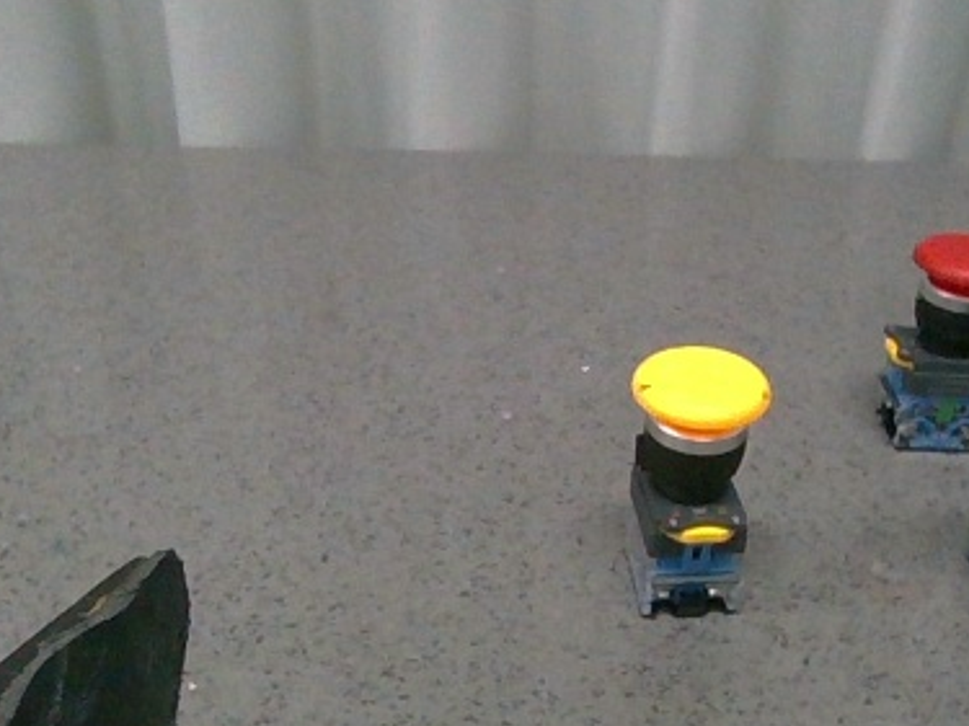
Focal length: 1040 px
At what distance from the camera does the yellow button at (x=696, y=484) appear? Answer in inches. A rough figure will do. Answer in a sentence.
The scene depth at the yellow button at (x=696, y=484) is 11 in.

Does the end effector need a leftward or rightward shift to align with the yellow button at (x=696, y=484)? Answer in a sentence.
Horizontally, the yellow button at (x=696, y=484) is offset from the gripper to the right.

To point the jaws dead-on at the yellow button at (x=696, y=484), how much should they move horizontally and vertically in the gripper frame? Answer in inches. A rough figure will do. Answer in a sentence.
The in-plane displacement from the gripper axis to the yellow button at (x=696, y=484) amounts to 2 in right and 4 in down.

